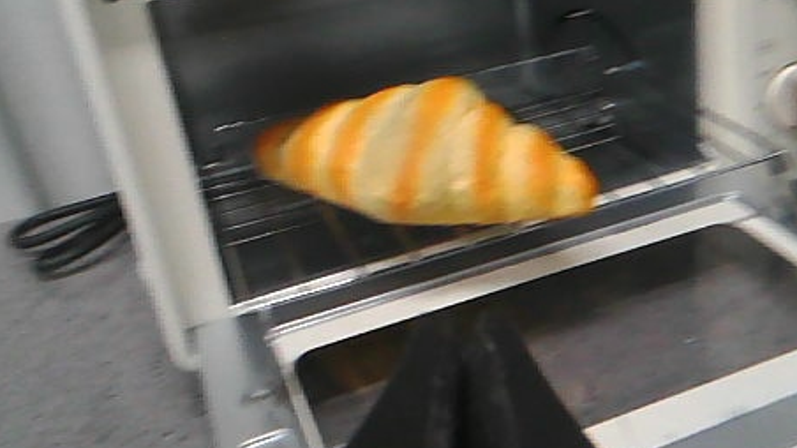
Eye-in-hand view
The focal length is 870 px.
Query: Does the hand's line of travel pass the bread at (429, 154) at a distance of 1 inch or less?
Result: no
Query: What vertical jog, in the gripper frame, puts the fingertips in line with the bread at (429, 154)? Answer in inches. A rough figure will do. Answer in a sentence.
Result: The TCP, moving up or down in the gripper's own frame to center on the bread at (429, 154), needs to go 2 inches down.
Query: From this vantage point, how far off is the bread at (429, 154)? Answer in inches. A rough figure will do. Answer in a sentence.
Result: Seen from the camera, the bread at (429, 154) lies at a depth of 13 inches.
